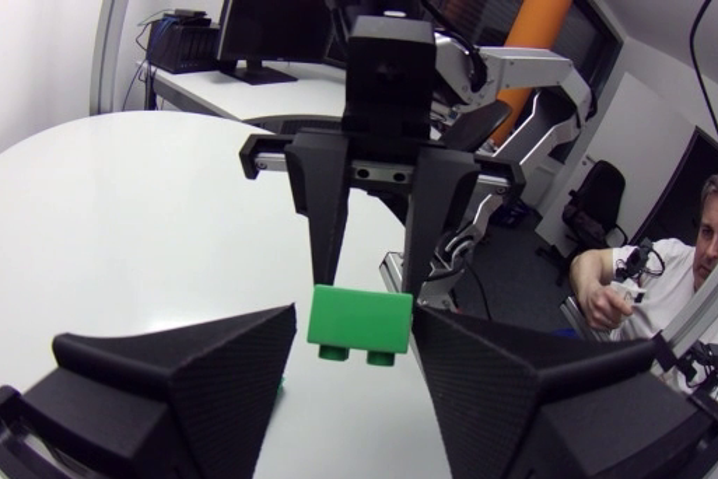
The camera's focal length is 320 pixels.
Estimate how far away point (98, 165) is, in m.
0.453
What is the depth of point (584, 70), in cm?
248.1
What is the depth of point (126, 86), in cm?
103.5
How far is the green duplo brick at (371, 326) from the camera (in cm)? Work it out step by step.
Actual span ≈ 3.2 cm
Edge pixels: (309, 320), (409, 331)
Span in the image = √((409 − 309)² + (331 − 320)²) = 101 px
Distance = focal length × actual span ÷ span in the image = 320 × 3.2 ÷ 101 = 10.1 cm
